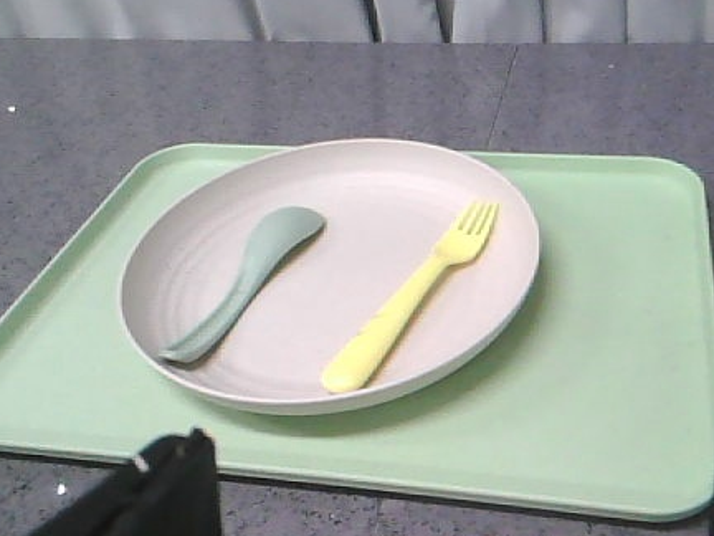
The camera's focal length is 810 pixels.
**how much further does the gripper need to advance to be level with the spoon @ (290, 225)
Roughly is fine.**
36 centimeters

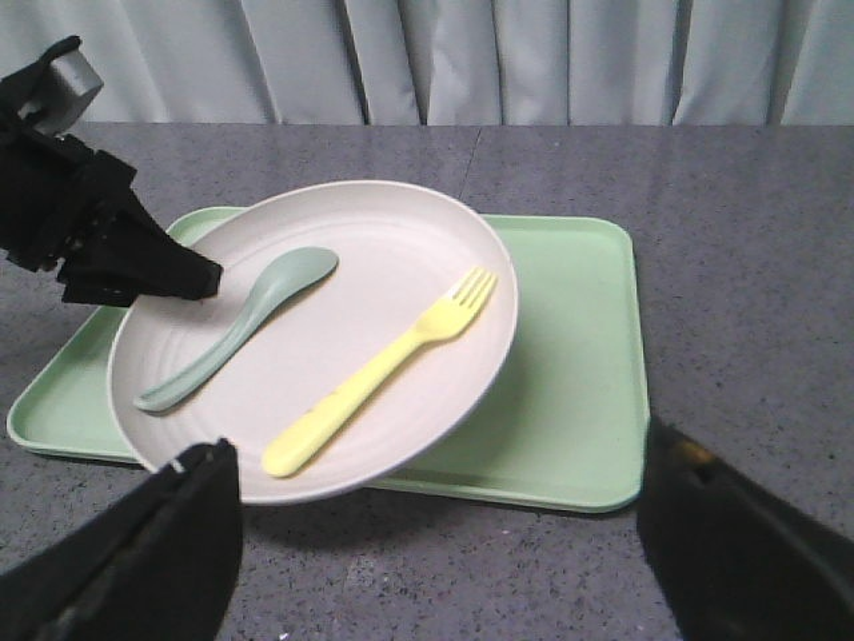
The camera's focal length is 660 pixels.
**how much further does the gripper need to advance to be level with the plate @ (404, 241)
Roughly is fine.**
30 centimeters

